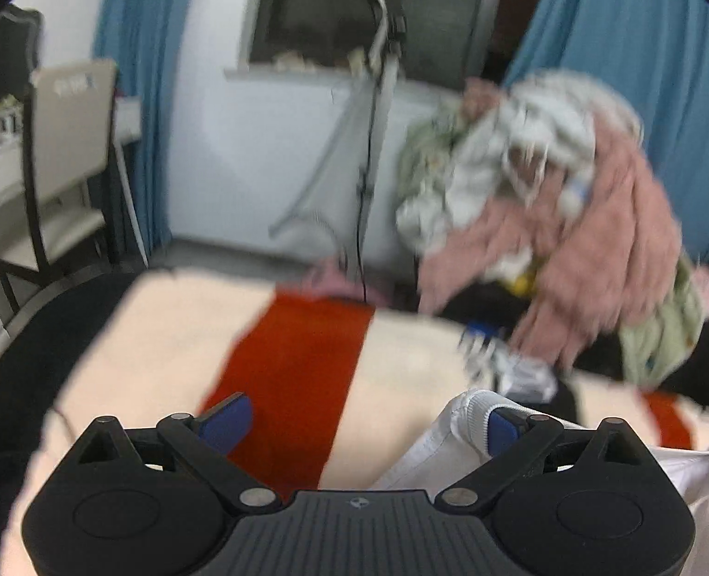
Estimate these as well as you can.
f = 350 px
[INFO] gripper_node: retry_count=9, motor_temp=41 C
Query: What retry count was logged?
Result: The logged retry count was 9.
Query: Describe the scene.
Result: A black gripper with blue pads points across a cream blanket with rust-red stripes, with some white fabric close to it. Behind that is a big heap of pink, white and green cloth. A chair stands on the left, and blue curtains hang beside a dark window at the back.
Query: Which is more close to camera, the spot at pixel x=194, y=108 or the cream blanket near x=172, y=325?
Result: cream blanket near x=172, y=325
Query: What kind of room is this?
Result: It looks like a lived-in room, perhaps a bedroom, with a bedspread or blanket in front of a curtained window.
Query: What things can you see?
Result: I can see a striped blanket, white fabric, a heap of clothes or cloths, a chair, blue curtains, a window and a black gripper.
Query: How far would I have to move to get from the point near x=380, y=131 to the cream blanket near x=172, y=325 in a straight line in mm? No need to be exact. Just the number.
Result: 890
